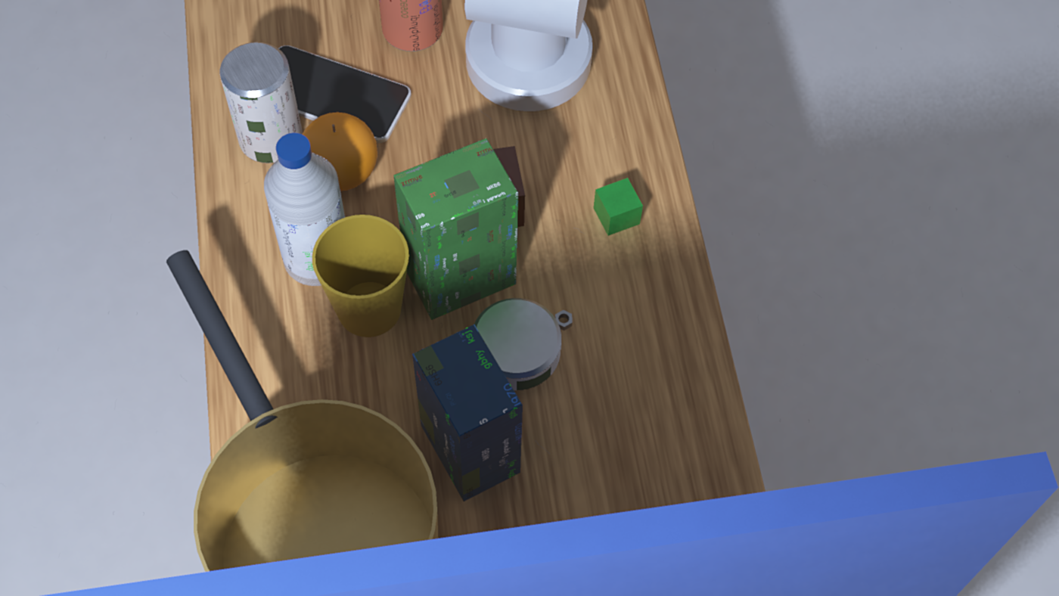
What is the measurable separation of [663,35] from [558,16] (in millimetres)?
961

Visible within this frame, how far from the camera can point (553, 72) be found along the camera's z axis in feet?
4.98

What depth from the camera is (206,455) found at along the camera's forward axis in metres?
1.99

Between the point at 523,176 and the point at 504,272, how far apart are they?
5.41 inches

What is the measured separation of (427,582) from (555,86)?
869 mm

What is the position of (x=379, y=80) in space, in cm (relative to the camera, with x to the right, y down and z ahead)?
(-15.8, -22.9, 154.1)

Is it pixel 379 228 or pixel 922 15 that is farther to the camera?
pixel 922 15

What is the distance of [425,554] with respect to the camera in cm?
72.3

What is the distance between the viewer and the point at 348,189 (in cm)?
146.2

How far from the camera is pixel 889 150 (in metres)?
2.25

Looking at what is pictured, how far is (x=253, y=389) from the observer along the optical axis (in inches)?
49.15

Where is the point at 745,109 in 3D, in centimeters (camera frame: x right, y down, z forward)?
(33.7, -29.4, 227.7)

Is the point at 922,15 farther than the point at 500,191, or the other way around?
the point at 922,15

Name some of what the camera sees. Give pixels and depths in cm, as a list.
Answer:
- box (469,411): 120.4 cm
- pot (300,468): 133.8 cm

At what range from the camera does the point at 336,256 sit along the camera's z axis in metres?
1.38

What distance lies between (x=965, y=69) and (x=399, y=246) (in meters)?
1.30

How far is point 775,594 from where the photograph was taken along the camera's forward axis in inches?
33.20

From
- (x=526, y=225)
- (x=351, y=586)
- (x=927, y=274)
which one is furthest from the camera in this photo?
(x=927, y=274)
